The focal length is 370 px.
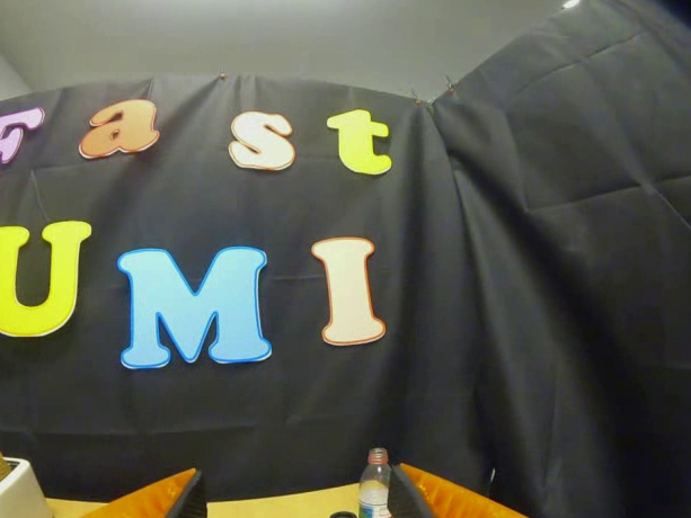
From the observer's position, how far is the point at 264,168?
3.097ft

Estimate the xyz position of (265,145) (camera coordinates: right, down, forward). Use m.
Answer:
(-0.213, -0.373, 0.972)

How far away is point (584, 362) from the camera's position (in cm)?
63.7

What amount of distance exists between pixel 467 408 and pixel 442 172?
778 millimetres

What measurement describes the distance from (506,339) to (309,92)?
1023 millimetres

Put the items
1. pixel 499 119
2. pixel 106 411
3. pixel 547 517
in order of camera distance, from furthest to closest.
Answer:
1. pixel 499 119
2. pixel 106 411
3. pixel 547 517

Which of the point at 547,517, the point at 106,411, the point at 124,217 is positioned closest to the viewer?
the point at 547,517

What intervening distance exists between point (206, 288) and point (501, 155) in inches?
35.39

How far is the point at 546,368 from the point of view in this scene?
0.69 meters

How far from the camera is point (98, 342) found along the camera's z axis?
66.1 centimetres

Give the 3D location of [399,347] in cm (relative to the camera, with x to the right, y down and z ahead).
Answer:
(14.6, 25.8, 91.8)

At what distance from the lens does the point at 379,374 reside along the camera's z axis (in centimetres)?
87.0

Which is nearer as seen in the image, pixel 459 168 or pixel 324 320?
pixel 324 320

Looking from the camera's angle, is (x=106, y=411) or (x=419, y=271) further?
(x=419, y=271)

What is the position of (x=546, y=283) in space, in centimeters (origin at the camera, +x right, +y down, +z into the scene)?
(48.7, 4.4, 77.9)

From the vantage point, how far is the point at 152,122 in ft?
2.85

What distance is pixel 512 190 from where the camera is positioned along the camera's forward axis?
35.47 inches

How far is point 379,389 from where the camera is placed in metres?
0.86

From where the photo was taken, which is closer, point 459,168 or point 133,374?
point 133,374

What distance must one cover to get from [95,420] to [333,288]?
0.69 m

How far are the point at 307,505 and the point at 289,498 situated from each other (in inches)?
2.02

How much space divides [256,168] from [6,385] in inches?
36.12

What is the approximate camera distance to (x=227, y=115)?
0.96 meters
